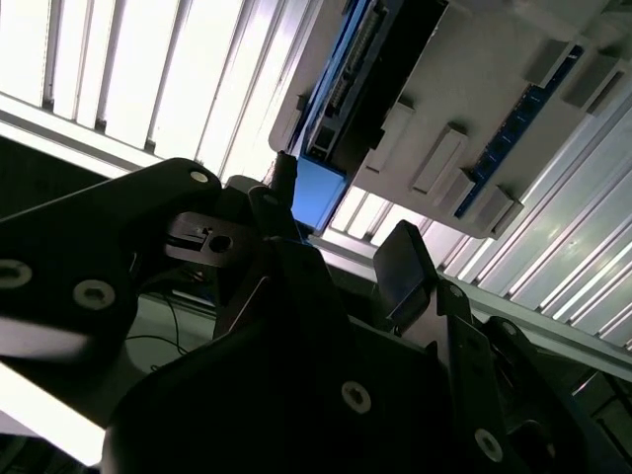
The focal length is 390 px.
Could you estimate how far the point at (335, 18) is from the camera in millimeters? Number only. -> 254
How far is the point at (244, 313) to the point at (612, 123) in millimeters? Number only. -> 332
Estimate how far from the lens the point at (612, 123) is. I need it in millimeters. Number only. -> 294
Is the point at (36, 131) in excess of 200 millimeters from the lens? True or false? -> true
